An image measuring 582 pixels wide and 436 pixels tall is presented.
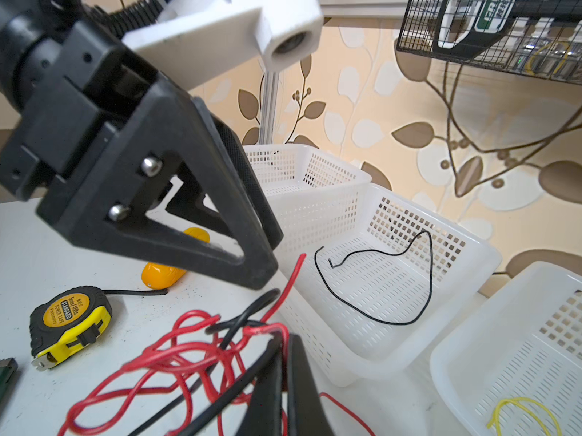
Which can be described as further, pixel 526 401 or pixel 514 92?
pixel 514 92

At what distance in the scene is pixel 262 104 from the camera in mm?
805

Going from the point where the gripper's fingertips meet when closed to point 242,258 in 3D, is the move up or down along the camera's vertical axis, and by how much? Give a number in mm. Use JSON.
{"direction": "up", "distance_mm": 31}

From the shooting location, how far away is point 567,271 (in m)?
0.369

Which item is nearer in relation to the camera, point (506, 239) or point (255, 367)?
point (255, 367)

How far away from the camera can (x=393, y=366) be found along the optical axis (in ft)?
0.668

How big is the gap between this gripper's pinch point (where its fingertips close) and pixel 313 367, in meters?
0.238

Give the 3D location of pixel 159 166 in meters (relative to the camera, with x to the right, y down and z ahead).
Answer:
(-0.050, -0.018, 0.090)

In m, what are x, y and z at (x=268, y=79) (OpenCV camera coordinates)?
(-0.071, -0.413, 0.762)

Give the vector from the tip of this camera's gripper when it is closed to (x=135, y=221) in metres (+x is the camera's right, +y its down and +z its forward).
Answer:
(-0.060, -0.047, 0.003)

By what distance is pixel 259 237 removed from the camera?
104 millimetres

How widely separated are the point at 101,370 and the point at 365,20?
0.723 m

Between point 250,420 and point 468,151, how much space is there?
1.788ft

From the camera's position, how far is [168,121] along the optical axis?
0.270 feet

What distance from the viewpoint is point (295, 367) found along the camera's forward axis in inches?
3.01

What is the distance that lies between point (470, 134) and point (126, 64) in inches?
21.09

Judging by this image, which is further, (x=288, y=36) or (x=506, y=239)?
(x=506, y=239)

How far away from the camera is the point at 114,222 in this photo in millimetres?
92

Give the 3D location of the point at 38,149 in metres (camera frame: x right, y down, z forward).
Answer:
(-0.086, -0.022, 0.079)

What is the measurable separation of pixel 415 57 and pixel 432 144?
0.162m

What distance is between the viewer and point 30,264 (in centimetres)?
34.7

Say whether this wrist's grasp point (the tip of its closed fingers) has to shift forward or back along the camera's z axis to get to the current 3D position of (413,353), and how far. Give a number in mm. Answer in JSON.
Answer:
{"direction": "forward", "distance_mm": 120}

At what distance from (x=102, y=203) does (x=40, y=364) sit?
0.901 ft

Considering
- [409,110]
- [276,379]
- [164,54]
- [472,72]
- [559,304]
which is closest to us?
[276,379]

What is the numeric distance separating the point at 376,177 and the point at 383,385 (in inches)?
16.68

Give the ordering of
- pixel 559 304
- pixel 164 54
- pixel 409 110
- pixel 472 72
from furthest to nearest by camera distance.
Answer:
pixel 409 110 > pixel 472 72 > pixel 559 304 > pixel 164 54

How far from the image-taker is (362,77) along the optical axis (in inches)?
22.36
